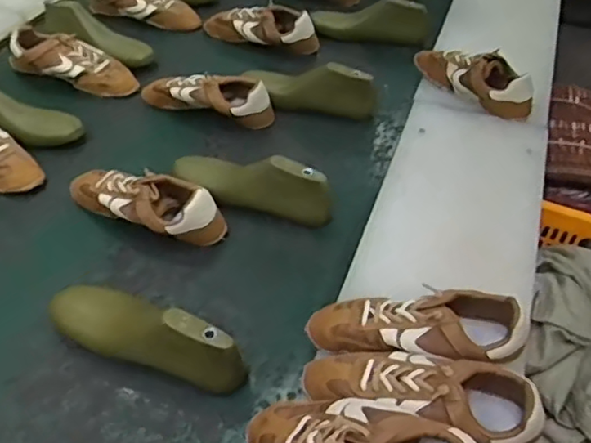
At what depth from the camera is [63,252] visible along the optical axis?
2.926 ft

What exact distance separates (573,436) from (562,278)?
242 mm

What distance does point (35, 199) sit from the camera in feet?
3.14

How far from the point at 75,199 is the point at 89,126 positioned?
19.4 centimetres

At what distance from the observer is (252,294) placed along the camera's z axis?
840 mm

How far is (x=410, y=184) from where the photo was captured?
91.8 cm

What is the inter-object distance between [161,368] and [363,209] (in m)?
0.38

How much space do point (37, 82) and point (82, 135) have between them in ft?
0.65

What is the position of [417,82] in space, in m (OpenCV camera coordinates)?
(0.242, -0.277, 1.195)

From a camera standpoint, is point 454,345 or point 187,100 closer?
point 454,345

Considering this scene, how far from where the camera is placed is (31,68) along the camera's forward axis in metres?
1.16

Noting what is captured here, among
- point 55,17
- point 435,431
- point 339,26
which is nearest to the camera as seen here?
point 435,431

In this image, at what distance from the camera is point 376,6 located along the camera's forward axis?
131.8 cm

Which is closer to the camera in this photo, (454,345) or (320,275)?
(454,345)

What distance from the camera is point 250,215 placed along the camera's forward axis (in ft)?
3.03

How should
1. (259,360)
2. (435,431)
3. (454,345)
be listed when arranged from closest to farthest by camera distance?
1. (435,431)
2. (454,345)
3. (259,360)

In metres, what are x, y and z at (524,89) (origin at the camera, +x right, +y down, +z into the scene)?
(0.394, -0.227, 1.027)

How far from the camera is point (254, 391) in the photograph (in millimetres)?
743

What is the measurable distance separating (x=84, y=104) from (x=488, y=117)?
29.19 inches

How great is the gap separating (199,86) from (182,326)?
20.67 inches

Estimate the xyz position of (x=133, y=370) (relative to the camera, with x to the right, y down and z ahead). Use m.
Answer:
(-0.200, 0.184, 0.756)

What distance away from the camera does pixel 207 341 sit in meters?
0.69
